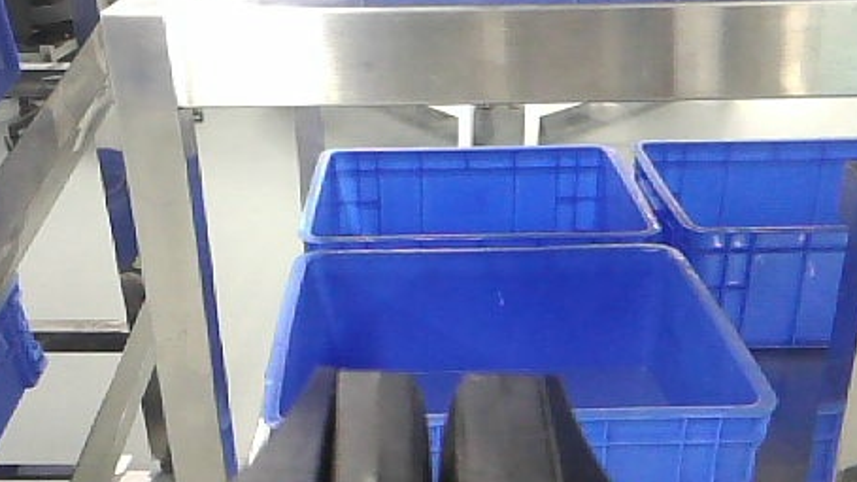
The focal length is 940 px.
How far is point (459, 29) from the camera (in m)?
0.549
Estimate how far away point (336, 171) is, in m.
1.323
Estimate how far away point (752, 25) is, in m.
0.550
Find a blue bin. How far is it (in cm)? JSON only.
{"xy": [538, 195], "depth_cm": 134.3}
